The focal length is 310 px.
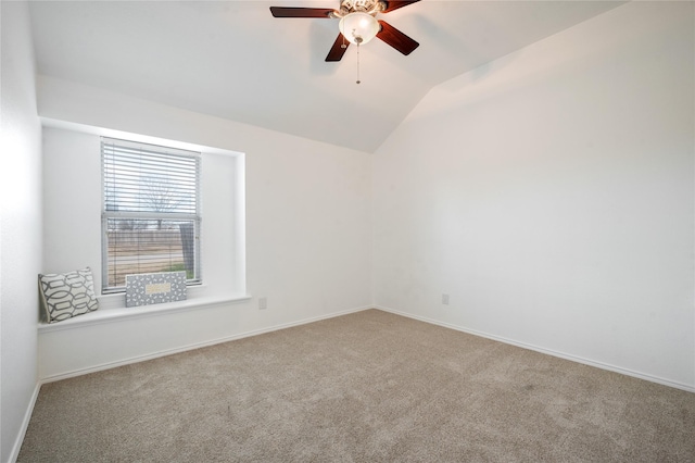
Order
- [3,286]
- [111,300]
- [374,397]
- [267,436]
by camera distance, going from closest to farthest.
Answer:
[3,286] < [267,436] < [374,397] < [111,300]

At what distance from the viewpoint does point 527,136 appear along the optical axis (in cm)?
311

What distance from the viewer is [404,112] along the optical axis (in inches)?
163

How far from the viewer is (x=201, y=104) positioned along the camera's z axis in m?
3.06

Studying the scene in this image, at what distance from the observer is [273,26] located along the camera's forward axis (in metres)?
2.51

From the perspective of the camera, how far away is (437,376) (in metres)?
2.49

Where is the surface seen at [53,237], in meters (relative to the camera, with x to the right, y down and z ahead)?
(-2.56, 0.05, 2.68)

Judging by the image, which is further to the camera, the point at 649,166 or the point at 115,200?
the point at 115,200

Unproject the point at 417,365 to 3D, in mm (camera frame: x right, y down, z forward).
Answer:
(612, 1173, 2691)

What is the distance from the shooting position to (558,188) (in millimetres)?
2904

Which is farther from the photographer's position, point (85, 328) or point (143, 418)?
point (85, 328)

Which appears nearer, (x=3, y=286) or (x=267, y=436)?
(x=3, y=286)

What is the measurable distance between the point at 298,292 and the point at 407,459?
2546mm

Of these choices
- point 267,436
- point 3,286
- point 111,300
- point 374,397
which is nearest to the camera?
point 3,286

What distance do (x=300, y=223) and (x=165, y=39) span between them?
2.23m

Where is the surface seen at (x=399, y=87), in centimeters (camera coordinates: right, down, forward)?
(61, -170, 365)

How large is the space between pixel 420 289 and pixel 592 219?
201cm

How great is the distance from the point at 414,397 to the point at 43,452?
7.04ft

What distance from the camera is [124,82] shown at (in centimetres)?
262

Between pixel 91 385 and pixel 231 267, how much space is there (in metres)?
1.64

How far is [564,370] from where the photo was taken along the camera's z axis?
103 inches

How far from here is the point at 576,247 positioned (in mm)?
2797

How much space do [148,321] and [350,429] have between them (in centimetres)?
216
